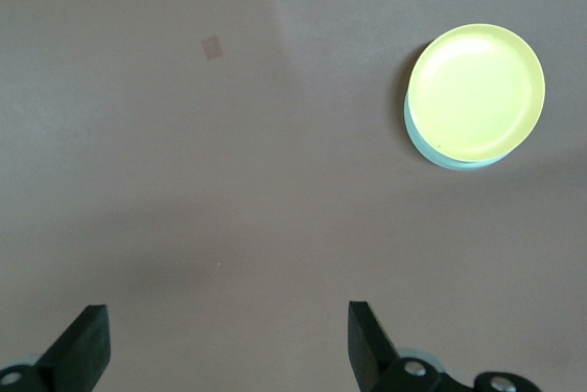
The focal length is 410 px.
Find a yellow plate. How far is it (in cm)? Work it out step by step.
Pixel: (477, 92)
Opposite edges: (474, 24), (474, 168)
Size in pixels = 168 - 24 = 144 px
Physical size ≈ 19.7 cm
Distance from the camera = focal length · physical size / size in pixels = 410 · 19.7 / 144 = 56.1 cm
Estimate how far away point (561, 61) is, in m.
0.569
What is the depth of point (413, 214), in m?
0.597
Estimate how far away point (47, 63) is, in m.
0.578
